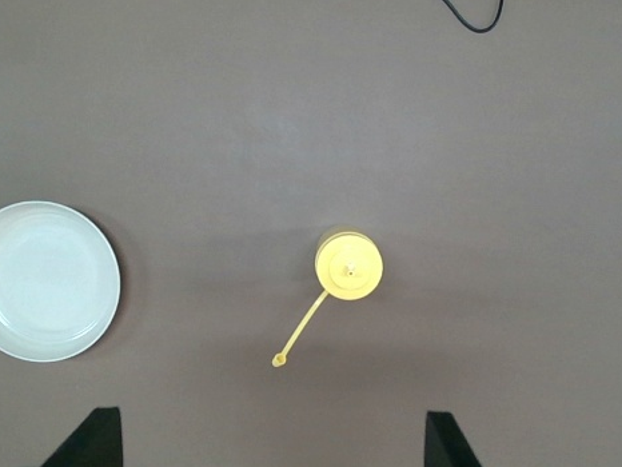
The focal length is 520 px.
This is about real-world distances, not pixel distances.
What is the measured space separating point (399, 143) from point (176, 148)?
27.4 cm

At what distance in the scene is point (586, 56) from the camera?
2.054ft

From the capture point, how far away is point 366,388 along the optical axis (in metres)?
0.654

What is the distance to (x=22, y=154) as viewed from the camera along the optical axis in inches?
25.18

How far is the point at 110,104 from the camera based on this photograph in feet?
2.084

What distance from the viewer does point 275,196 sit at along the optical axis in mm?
640

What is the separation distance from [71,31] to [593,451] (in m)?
0.844

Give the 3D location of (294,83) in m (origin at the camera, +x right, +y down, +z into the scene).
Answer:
(-0.021, -0.184, 0.632)

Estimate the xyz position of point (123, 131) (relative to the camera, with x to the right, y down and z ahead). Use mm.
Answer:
(-232, -126, 637)

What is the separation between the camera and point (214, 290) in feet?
2.126

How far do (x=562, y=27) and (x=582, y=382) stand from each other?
443mm

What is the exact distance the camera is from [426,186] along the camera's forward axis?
0.637 metres

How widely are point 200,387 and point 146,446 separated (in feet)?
0.350

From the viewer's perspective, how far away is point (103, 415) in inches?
5.56

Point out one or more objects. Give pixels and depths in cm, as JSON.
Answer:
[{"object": "yellow squeeze bottle", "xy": [349, 264], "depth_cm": 47.2}]
